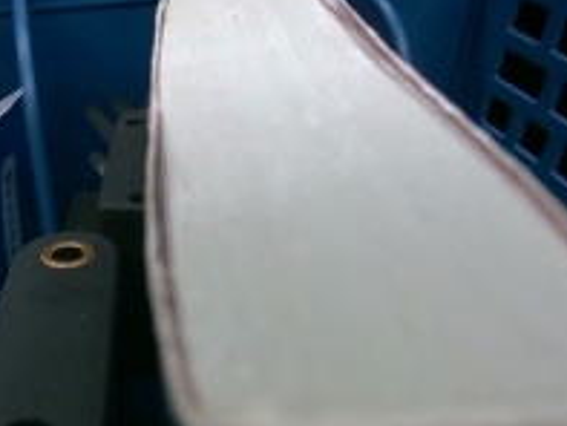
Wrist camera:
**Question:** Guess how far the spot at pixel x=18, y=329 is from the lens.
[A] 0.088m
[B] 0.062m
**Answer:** B

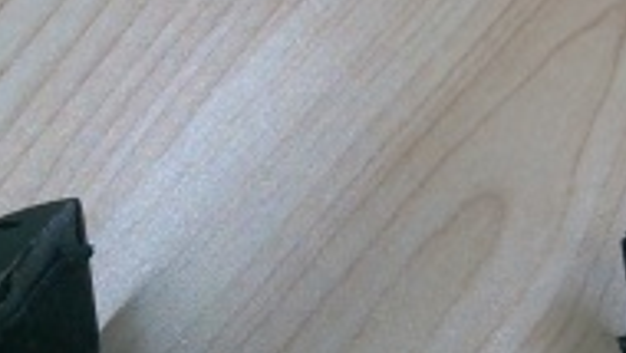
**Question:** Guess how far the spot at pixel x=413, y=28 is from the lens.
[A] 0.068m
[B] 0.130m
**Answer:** B

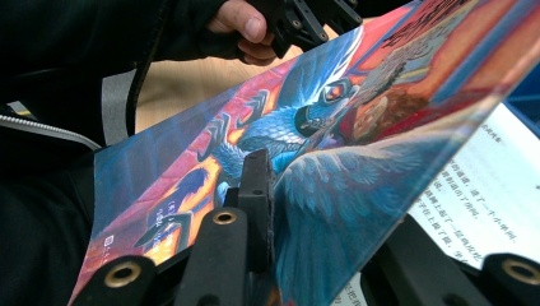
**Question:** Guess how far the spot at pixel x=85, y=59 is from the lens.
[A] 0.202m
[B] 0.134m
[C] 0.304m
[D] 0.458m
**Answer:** C

